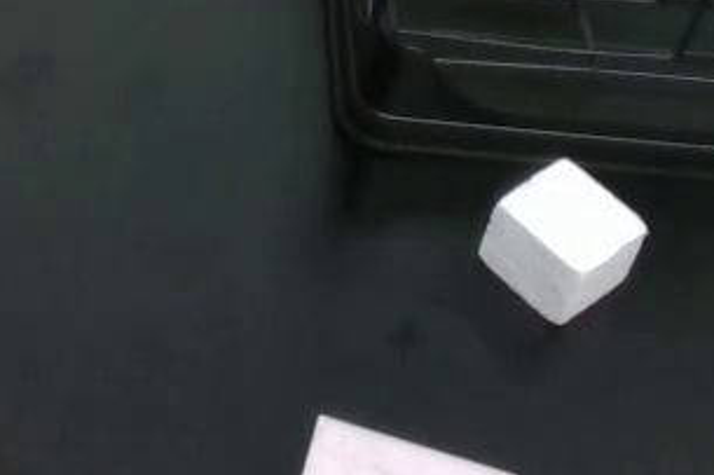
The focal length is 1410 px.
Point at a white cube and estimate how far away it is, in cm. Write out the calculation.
Location: (560, 239)
Edge pixels: (513, 191), (611, 289)
Apparent size = √((611 - 513)² + (289 - 191)²) = 139 px
Real size ≈ 4.3 cm
Distance = focal length × real size / apparent size = 1410 × 4.3 / 139 = 43.6 cm
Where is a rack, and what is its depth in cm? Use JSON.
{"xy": [513, 22], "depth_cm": 52.9}
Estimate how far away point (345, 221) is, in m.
0.461
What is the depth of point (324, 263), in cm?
44.6
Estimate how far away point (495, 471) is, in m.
0.366
